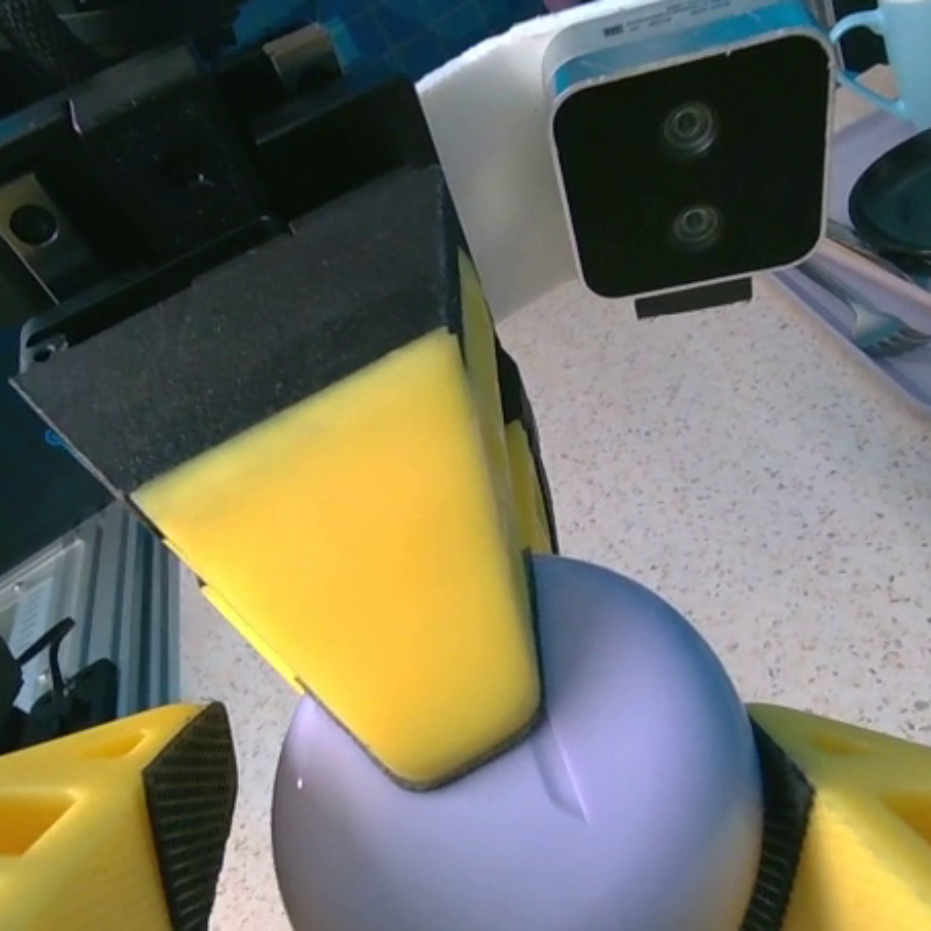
In the left-right direction, how far is the purple charging case at pixel (x=518, y=767) from the fingers? Reply in plain English.
Roughly 0.004 m right for the purple charging case at pixel (x=518, y=767).
In the left-right direction, how far is the pale purple case at pixel (x=619, y=767) from the fingers? Reply in plain English.
Roughly 0.013 m right for the pale purple case at pixel (x=619, y=767).
What's the camera's distance to the purple charging case at pixel (x=518, y=767)? Tell me briefly.
Estimated at 0.074 m.
How far into the scene is the pale purple case at pixel (x=619, y=767), counting from the camera? Answer in a sentence.
The depth is 0.072 m.
